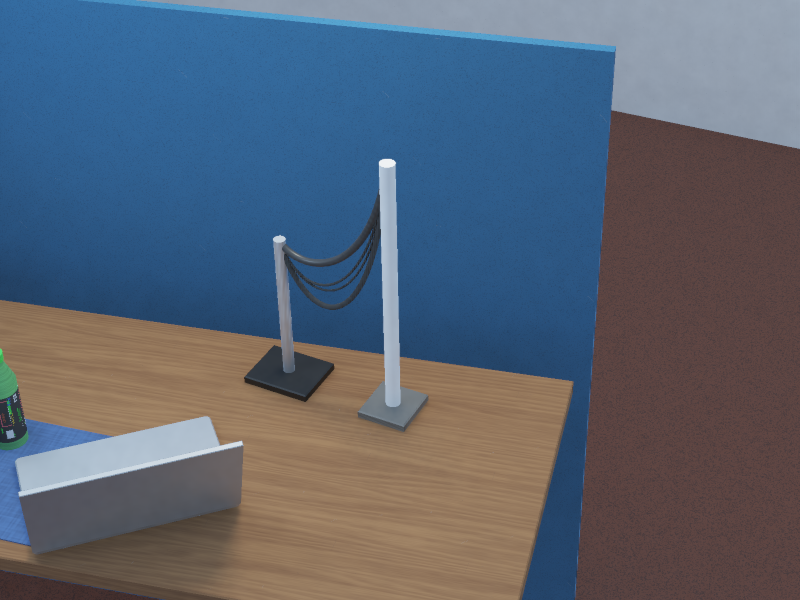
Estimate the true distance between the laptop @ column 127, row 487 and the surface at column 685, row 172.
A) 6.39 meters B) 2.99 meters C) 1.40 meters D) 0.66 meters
B) 2.99 meters
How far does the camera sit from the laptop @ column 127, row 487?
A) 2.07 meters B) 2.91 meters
A) 2.07 meters
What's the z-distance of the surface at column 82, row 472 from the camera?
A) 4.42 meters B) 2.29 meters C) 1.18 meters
B) 2.29 meters
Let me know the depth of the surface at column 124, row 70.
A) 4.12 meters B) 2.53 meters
B) 2.53 meters
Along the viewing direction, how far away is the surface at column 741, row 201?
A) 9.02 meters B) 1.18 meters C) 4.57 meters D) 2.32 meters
C) 4.57 meters
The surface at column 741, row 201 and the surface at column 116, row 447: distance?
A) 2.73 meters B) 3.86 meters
A) 2.73 meters
